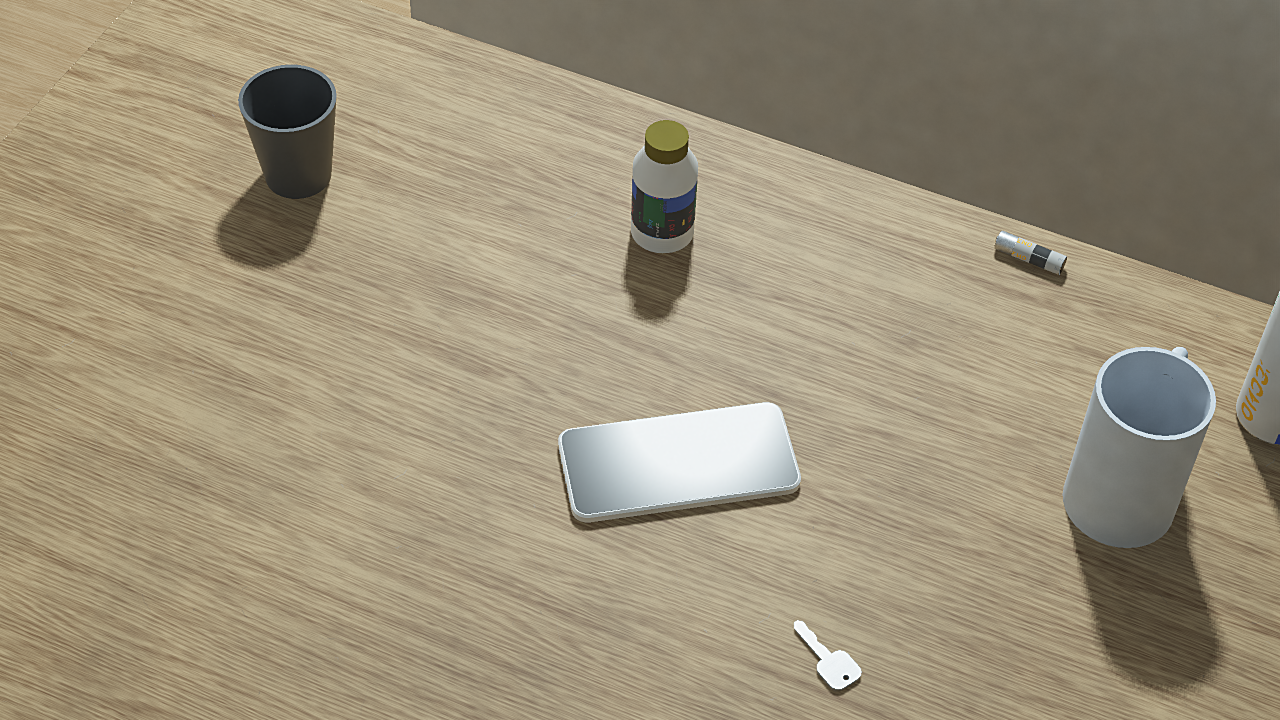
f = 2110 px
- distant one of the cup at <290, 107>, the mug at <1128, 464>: cup
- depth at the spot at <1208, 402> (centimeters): 129
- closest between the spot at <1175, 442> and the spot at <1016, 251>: spot at <1175, 442>
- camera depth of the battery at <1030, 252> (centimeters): 149
